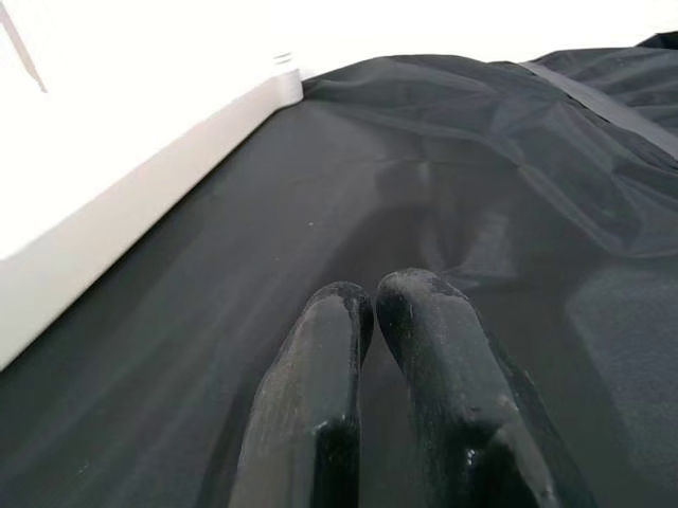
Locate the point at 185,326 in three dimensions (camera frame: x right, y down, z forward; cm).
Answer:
(-5.9, 3.0, 16.2)

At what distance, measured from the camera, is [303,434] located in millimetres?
55

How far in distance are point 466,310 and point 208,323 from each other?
0.379 feet

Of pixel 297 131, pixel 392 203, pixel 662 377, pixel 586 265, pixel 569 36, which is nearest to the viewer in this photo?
pixel 662 377

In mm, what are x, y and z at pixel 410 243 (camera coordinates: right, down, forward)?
(31, -2, 190)

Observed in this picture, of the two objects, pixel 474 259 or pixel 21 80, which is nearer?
pixel 474 259

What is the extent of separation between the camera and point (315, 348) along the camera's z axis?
67 millimetres

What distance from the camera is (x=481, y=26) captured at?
0.479 metres

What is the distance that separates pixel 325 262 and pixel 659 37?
486 mm

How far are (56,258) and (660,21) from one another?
0.583 m

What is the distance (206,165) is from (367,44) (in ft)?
0.974

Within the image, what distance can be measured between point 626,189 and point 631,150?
4.8 cm

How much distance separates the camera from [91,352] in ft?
0.521

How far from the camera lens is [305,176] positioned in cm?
27.5

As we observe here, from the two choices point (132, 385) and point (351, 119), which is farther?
point (351, 119)

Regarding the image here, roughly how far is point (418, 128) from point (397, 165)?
0.222 ft

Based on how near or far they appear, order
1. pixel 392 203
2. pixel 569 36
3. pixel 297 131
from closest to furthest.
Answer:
pixel 392 203 → pixel 297 131 → pixel 569 36

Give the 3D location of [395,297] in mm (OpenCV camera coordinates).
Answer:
(11, 10, 85)

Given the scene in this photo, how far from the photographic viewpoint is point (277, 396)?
0.062 metres

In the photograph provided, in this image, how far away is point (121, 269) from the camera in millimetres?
206

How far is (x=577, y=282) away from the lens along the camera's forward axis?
0.157 metres

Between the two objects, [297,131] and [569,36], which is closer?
[297,131]

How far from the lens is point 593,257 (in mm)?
166
